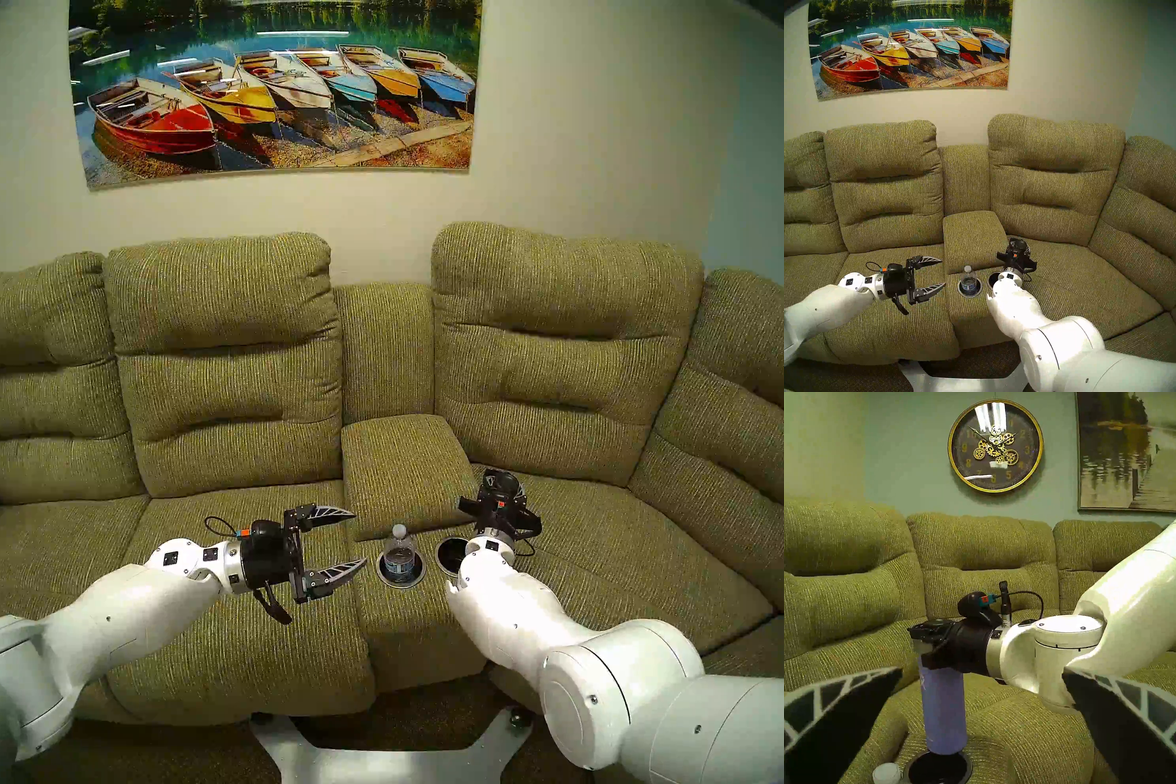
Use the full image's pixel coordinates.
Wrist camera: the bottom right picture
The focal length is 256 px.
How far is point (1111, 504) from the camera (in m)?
1.565
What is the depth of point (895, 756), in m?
0.417
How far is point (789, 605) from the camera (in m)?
0.584
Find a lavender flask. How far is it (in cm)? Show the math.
Location: (944, 710)
Opposite edges: (923, 707), (964, 703)
Apparent span = sqrt((964 - 923)^2 + (707 - 703)^2) = 41 px
Actual span: about 6.9 cm
Distance from the camera = focal length * actual span / apparent span = 256 * 6.9 / 41 = 43.1 cm
